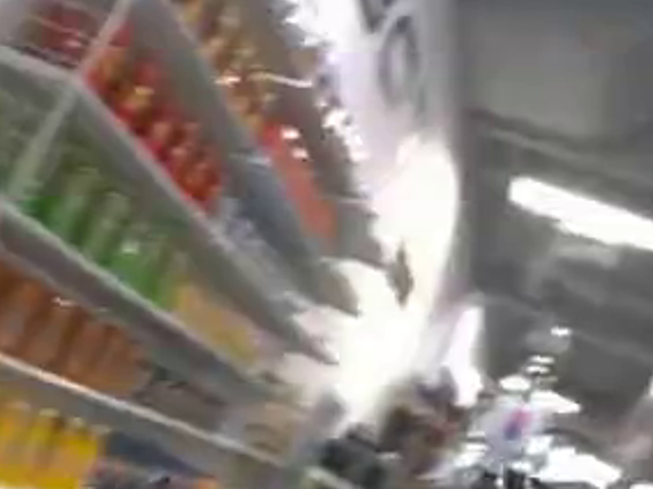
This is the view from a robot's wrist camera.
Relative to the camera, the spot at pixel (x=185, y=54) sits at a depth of 75.5 inches.
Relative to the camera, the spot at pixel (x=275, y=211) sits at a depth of 121.3 inches.
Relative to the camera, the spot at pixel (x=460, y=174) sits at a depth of 270.7 inches.
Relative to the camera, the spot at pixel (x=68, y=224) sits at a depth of 69.9 inches.
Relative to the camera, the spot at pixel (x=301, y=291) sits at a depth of 165.1 inches.
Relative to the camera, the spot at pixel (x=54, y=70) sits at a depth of 61.4 inches.
